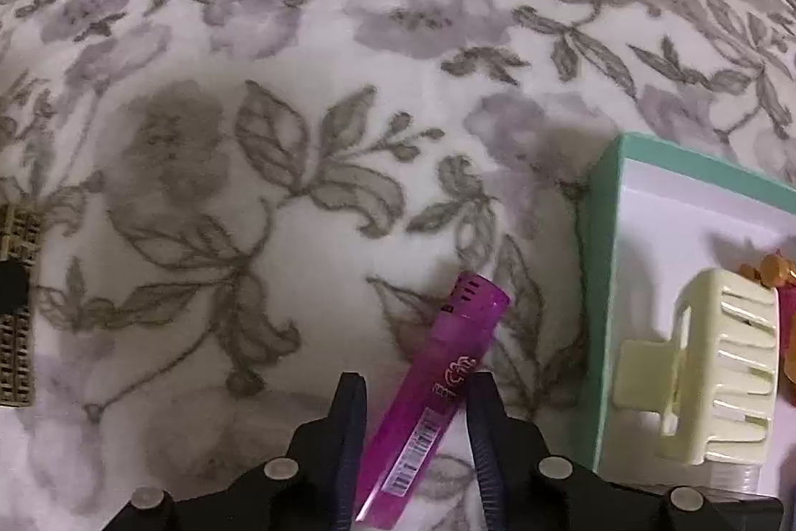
estimated width of the purple lighter @ (427, 400) = 1.7 centimeters
lens-to-purple lighter @ (427, 400) distance = 11.6 centimeters
